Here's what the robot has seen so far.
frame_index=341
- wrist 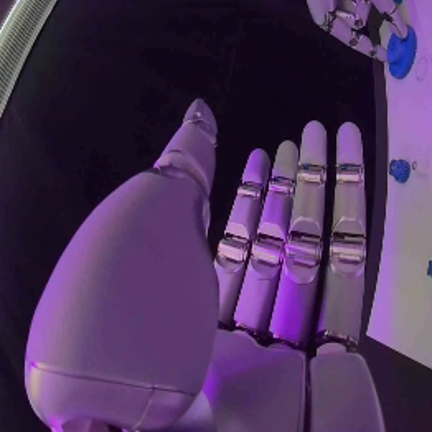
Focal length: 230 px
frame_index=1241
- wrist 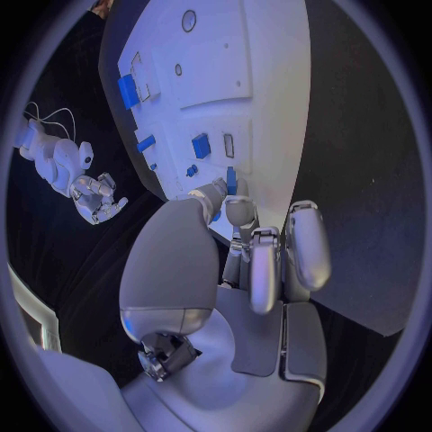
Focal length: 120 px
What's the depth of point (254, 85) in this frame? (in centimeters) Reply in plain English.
From the viewpoint of this photo, point (254, 85) is 8.5 centimeters away.
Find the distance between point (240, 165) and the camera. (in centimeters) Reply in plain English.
From the lens, point (240, 165) is about 14.7 centimeters away.
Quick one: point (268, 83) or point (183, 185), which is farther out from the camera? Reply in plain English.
Of the pair point (183, 185) and point (268, 83), the one farther out is point (183, 185).
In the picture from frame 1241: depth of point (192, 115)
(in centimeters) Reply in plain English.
Point (192, 115) has a depth from the camera of 14.8 centimeters.
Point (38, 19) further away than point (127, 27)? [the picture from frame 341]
yes
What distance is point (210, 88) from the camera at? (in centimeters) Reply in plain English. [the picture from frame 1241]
Relative to the camera, point (210, 88) sits at a depth of 10.4 centimeters.
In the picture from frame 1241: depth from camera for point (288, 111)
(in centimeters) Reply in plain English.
From the lens, point (288, 111) is about 8.3 centimeters away.
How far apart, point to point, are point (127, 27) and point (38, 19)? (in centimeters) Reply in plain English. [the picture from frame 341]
The segment joining point (127, 27) and point (38, 19) has a length of 78.8 centimeters.
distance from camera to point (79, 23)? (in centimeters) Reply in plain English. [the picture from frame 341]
Point (79, 23) lies at roughly 79.2 centimeters from the camera.
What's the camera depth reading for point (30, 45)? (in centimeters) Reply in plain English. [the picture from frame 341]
The range from the camera to point (30, 45) is 85.7 centimeters.
